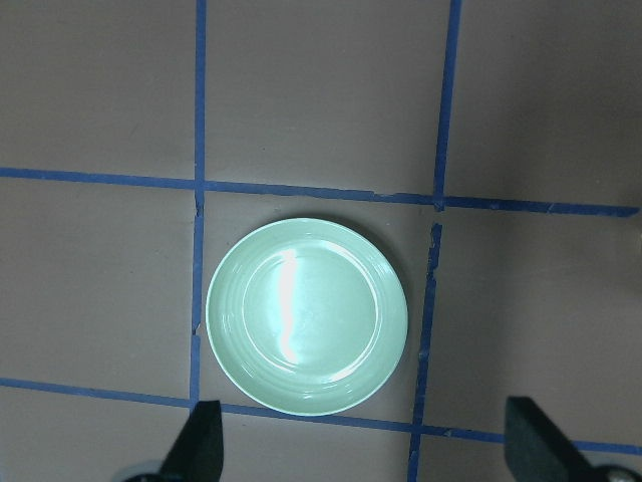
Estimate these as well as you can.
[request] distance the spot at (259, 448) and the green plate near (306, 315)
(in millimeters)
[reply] Somewhere around 165 millimeters.
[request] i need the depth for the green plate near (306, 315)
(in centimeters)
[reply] I'd estimate 48.3 centimeters.
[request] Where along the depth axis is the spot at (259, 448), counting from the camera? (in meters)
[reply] Its depth is about 0.516 meters.
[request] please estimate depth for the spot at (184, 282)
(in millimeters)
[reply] I'd estimate 496 millimeters.
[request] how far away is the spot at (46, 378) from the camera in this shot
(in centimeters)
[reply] About 52.8 centimeters.
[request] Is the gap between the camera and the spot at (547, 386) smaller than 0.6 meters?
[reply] yes
